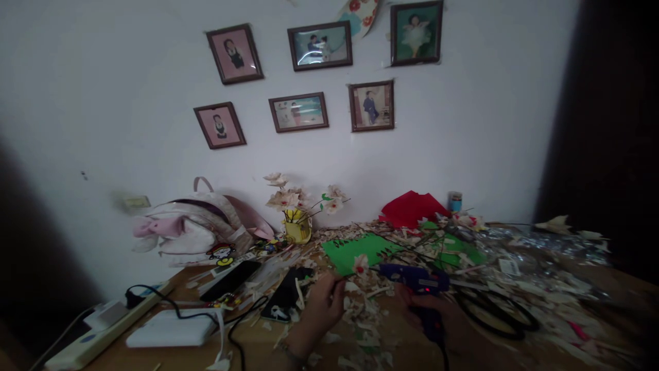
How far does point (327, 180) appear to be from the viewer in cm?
68.2

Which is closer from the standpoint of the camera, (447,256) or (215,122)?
(447,256)

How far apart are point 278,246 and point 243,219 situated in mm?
269

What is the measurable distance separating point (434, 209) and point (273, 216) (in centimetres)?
71.2

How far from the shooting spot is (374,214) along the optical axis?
70.3 centimetres

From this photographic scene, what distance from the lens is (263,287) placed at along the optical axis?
0.420 meters

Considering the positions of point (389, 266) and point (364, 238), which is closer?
point (389, 266)

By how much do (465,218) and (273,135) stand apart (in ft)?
2.527

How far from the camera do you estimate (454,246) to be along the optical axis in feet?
1.633

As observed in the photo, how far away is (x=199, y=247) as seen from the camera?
46.9 centimetres

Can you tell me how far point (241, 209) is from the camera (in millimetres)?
718

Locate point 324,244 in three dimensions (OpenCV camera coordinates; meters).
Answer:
(-0.017, 0.287, 0.567)

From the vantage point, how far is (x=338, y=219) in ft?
2.344

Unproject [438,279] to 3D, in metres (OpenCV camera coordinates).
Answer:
(0.163, 0.191, 0.240)

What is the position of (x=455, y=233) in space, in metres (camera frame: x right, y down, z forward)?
(0.451, 0.234, 0.574)

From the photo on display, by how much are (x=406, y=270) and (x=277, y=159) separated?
0.612 meters

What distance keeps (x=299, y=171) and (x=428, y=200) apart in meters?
0.564

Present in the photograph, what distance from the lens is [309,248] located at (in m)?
0.590

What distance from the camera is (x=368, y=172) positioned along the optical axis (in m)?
0.662

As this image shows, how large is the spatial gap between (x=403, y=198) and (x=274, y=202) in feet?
1.716

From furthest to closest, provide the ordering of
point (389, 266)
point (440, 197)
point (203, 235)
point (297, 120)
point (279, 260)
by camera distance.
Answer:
point (440, 197) → point (297, 120) → point (279, 260) → point (203, 235) → point (389, 266)

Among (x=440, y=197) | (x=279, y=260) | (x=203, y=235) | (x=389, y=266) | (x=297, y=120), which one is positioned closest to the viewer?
(x=389, y=266)

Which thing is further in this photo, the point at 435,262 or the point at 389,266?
the point at 435,262
